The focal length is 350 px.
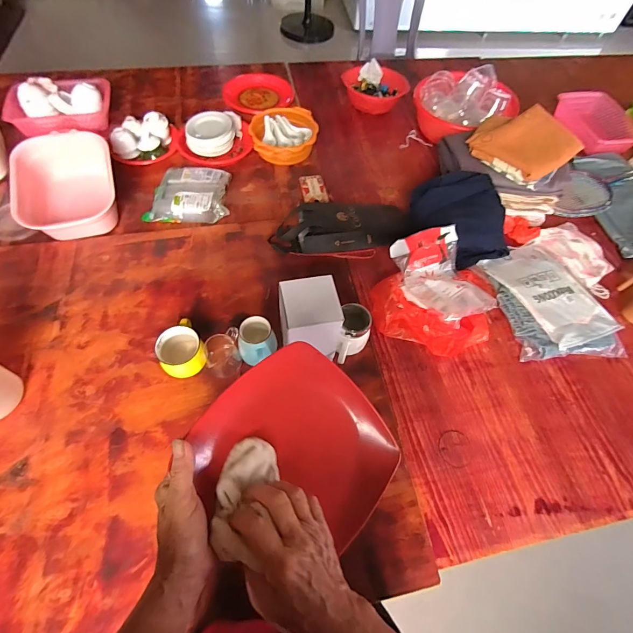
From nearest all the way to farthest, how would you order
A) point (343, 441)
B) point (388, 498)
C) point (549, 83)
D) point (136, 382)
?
point (343, 441), point (388, 498), point (136, 382), point (549, 83)

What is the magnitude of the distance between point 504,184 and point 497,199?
9.4 centimetres

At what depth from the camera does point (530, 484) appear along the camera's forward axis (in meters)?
0.711

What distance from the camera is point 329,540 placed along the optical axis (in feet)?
1.113

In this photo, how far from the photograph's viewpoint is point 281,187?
1101 millimetres

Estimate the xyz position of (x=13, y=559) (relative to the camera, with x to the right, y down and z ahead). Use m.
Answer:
(-0.524, 0.420, 0.604)

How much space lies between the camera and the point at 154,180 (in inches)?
43.90

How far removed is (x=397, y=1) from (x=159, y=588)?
2432 millimetres

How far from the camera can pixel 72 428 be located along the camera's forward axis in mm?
712

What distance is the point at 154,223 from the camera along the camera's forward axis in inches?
39.83

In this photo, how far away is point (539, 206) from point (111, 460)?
4.141ft

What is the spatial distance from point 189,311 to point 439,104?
1089mm

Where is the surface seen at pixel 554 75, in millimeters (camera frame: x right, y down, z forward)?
(1012, -1026, 1487)

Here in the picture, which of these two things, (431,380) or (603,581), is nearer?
(431,380)

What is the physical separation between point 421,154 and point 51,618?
59.27 inches

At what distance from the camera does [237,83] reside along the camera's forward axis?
136.3 cm

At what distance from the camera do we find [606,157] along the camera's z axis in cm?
121.3

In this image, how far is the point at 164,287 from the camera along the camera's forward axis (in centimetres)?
89.1

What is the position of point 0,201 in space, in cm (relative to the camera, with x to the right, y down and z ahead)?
(-94.4, -34.5, 104.2)

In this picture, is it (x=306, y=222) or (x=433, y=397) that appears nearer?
(x=433, y=397)

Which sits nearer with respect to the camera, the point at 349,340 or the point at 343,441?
the point at 343,441

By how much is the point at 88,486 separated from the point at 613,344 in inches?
47.27

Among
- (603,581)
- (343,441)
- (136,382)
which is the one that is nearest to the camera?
(343,441)
